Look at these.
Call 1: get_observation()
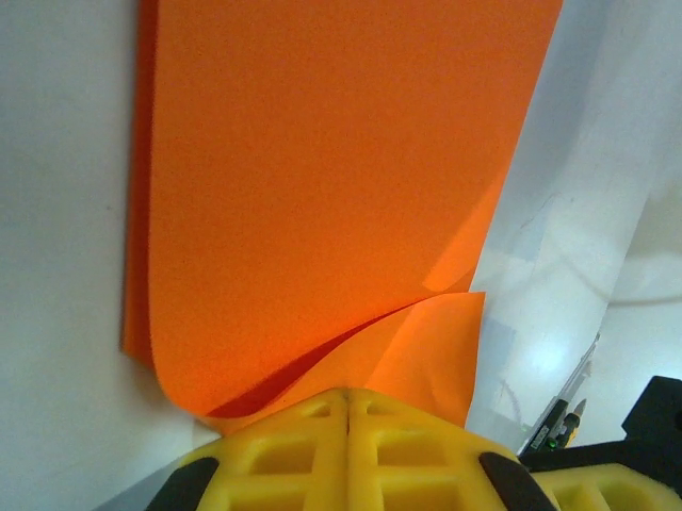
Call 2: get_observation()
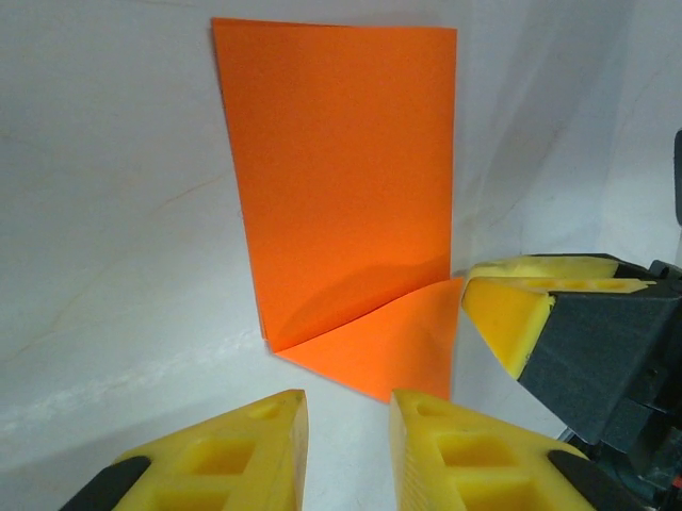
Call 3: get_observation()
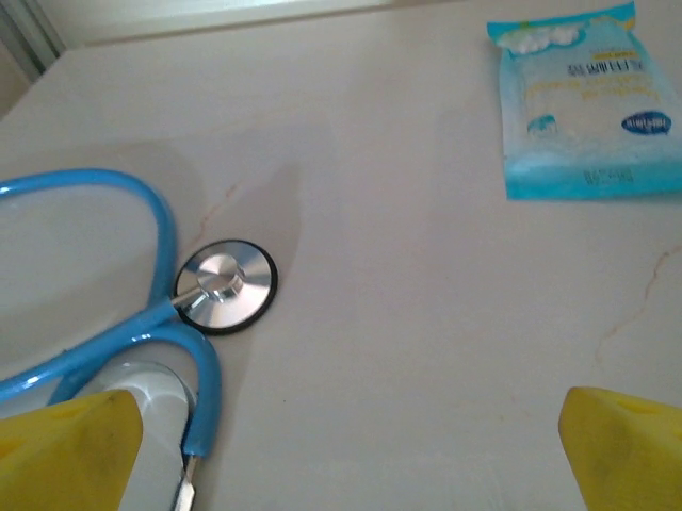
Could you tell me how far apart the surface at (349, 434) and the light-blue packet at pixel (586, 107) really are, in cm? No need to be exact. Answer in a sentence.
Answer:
The segment joining the surface at (349, 434) and the light-blue packet at pixel (586, 107) has a length of 22 cm.
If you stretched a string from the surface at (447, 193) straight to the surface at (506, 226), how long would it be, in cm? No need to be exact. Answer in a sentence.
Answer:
The surface at (447, 193) and the surface at (506, 226) are 3 cm apart.
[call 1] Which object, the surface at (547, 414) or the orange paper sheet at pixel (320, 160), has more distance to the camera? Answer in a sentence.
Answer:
Comparing the orange paper sheet at pixel (320, 160) and the surface at (547, 414), the more distant object is the surface at (547, 414).
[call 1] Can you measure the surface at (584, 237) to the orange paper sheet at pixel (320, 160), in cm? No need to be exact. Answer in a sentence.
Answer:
The distance separating the surface at (584, 237) and the orange paper sheet at pixel (320, 160) is roughly 26 cm.
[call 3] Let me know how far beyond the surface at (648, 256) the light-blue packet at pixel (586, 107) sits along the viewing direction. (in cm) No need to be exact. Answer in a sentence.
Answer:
Relative to the camera, the light-blue packet at pixel (586, 107) is deeper than the surface at (648, 256) by 6 cm.
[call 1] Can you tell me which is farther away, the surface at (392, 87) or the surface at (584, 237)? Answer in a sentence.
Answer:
Of the surface at (392, 87) and the surface at (584, 237), the camera is farther from the surface at (584, 237).
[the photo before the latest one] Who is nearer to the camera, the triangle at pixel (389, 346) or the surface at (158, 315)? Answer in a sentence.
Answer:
Checking the triangle at pixel (389, 346) against the surface at (158, 315), the one with less depth is the surface at (158, 315).
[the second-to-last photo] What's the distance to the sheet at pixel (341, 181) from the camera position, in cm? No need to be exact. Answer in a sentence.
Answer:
Along the camera's viewing axis, the sheet at pixel (341, 181) is 15 cm out.
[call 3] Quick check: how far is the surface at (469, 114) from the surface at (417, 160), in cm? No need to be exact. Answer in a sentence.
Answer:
Measured point to point, the surface at (469, 114) and the surface at (417, 160) are 5 cm apart.
